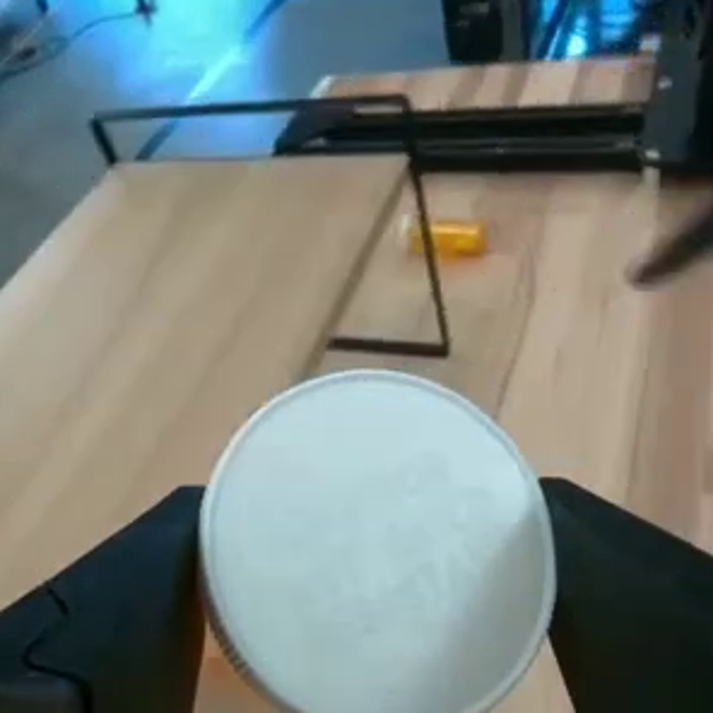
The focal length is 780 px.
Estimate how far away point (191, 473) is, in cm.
29.8
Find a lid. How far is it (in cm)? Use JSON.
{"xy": [374, 511], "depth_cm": 9.1}
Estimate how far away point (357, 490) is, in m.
0.09
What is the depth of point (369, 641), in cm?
8.5
